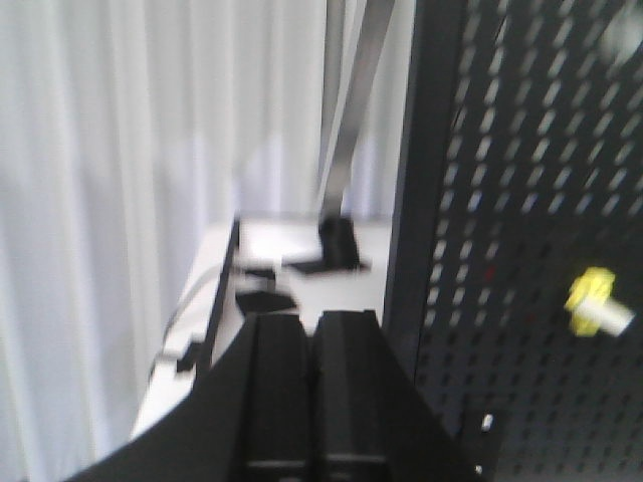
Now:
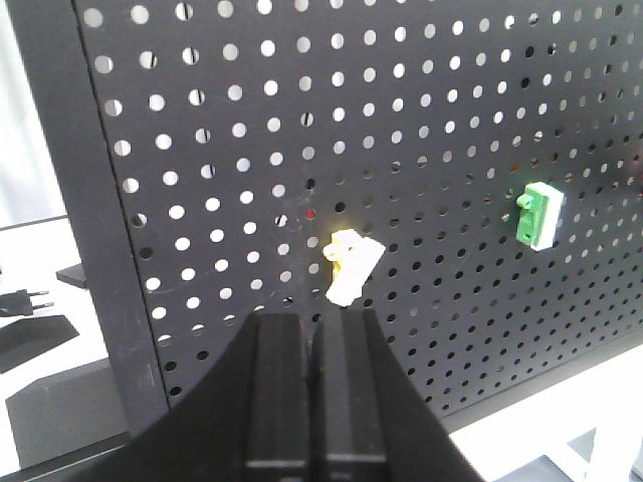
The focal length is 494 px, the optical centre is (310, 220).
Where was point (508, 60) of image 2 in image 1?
out of view
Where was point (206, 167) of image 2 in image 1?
[501, 199]
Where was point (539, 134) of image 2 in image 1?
out of view
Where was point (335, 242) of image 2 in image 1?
[583, 282]
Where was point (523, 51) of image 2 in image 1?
out of view
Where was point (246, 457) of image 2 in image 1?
on the gripper
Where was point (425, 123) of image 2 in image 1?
out of view
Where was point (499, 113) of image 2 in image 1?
out of view
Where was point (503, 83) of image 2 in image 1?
out of view
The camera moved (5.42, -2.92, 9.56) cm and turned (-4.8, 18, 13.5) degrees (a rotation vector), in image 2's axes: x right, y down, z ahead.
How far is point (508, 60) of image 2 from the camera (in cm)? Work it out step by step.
Match in image 1: out of view, so can't triangulate
Estimated depth ≈ 25.8 cm
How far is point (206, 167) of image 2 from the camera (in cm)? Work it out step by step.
Match in image 1: (501, 199)
Lens distortion: small
With the camera's turn undone = (501, 199) rotated by (4.8, -18, -13.5) degrees = (325, 136)
Shift in x = 325 − 206 = 119 px
Pixels from centre = 325 − 310 = 15 px
Depth = (focal length × move right − pixels from centre × move ahead) ÷ shift = (494 × 5.42 − 15 × 9.56) ÷ 119 = (2677.48 − 143.4) ÷ 119 = 2534.08 ÷ 119 = 21.3 cm
